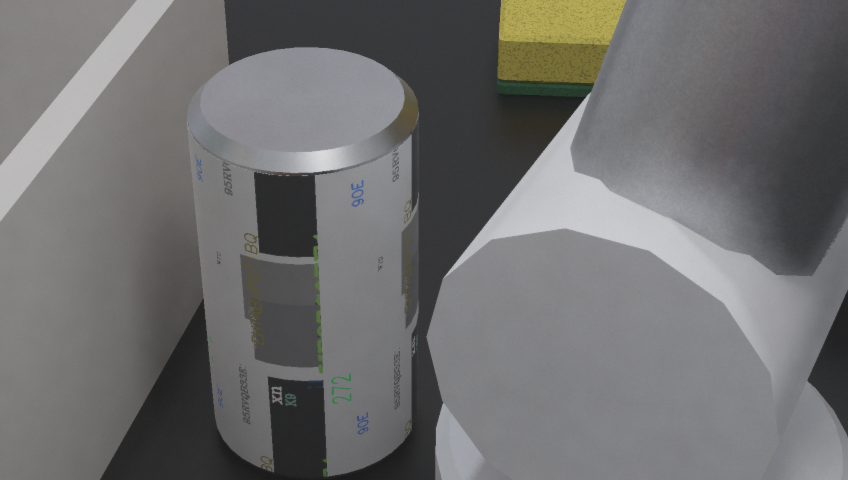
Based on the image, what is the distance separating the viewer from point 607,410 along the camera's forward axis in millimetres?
404

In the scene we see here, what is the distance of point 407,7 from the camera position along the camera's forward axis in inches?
30.02

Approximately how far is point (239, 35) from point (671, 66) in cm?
40.4

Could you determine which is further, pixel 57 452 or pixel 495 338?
pixel 57 452

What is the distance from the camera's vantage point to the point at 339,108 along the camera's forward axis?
1.486ft

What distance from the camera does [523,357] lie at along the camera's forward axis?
16.05 inches

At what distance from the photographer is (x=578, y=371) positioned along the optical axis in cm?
40.2

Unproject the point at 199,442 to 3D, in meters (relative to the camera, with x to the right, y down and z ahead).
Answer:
(-0.072, 0.065, 0.519)

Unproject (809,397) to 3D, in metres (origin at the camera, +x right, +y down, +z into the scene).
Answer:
(0.116, 0.047, 0.486)

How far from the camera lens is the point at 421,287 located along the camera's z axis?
58.7 cm

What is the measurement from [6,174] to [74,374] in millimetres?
73

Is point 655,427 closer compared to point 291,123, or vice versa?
point 655,427

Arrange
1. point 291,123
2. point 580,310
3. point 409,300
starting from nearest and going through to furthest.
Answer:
point 580,310 → point 291,123 → point 409,300

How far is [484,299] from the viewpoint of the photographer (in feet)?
1.32

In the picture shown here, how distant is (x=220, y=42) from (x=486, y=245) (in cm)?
20.0

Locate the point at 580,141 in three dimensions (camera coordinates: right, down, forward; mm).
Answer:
(40, -25, 409)

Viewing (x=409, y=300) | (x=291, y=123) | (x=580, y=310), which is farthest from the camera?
(x=409, y=300)

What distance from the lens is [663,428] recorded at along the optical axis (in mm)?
399

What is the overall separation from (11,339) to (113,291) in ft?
0.23

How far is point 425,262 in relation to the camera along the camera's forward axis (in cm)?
59.9

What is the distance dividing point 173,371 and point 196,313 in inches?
1.26

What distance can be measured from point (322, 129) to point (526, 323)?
0.281ft

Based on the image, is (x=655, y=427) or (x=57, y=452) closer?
(x=655, y=427)
